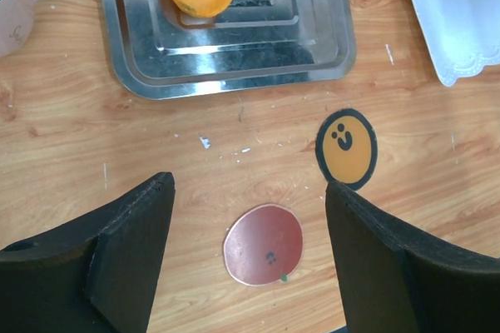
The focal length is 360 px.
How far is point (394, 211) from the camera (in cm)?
42.7
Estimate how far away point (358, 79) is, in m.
0.414
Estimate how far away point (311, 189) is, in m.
0.385
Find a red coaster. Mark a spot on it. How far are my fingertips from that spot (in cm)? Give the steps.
Where the fingertips would meet: pixel (249, 185), depth ≈ 14.9 cm
Red coaster: pixel (263, 247), depth ≈ 36.1 cm
Ahead = object depth - fingertip depth = 36.1 - 14.9 = 21.2 cm
Right of the fingertips ≈ 1.3 cm
Down from the fingertips ≈ 8.8 cm
Distance = √(ahead² + right² + down²) = √(21.2² + 1.3² + 8.8²) = 23.0 cm
